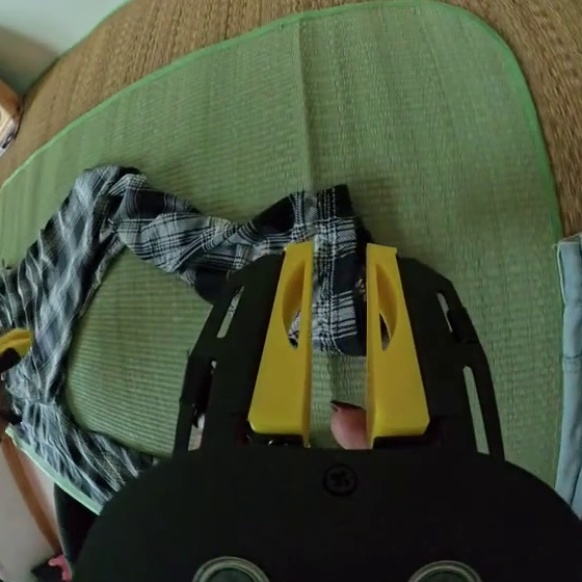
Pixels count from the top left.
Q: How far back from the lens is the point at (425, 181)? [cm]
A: Maybe 21.6 centimetres.
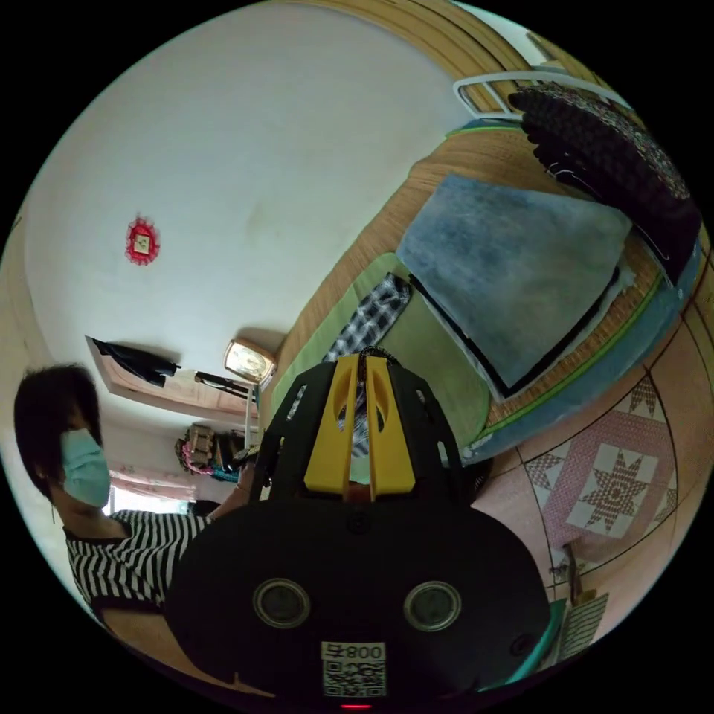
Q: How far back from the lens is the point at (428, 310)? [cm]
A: Maybe 52.5 centimetres.
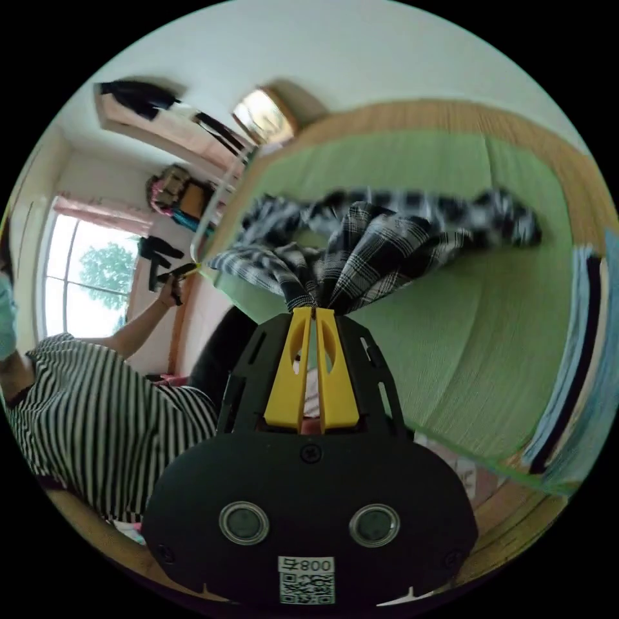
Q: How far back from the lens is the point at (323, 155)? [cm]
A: Maybe 45.4 centimetres.
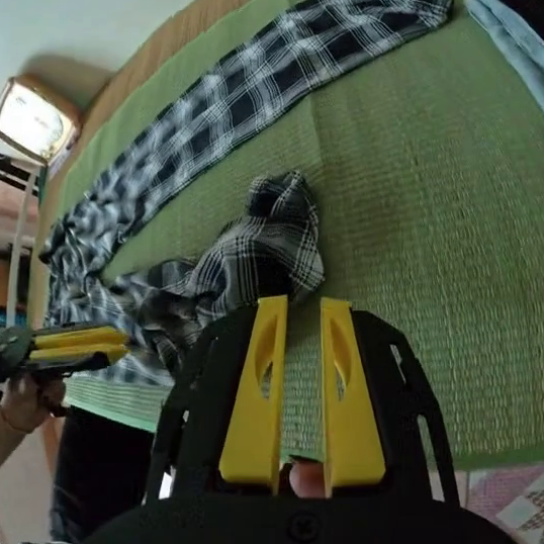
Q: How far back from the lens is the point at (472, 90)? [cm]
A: Maybe 19.1 centimetres.
